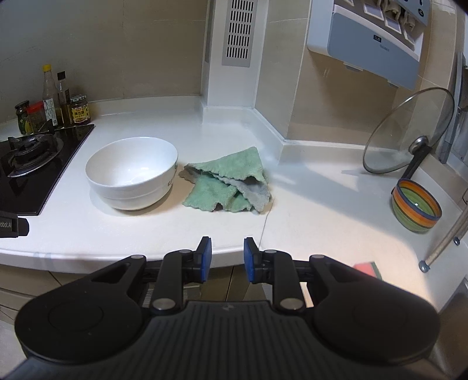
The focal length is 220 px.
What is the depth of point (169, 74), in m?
0.64
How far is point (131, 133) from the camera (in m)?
0.55
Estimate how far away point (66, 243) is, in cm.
25.4
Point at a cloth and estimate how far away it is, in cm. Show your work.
Pixel: (231, 181)
Edges: (186, 197), (264, 177)
Size in the image = √((264 - 186)² + (197 - 177)²) = 81 px
True size ≈ 13.3 cm
Distance from the camera = focal length × true size / size in the image = 220 × 13.3 / 81 = 36.1 cm
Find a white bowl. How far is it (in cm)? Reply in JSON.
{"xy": [132, 172], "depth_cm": 38.3}
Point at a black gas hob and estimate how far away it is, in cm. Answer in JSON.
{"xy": [43, 157], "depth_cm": 39.4}
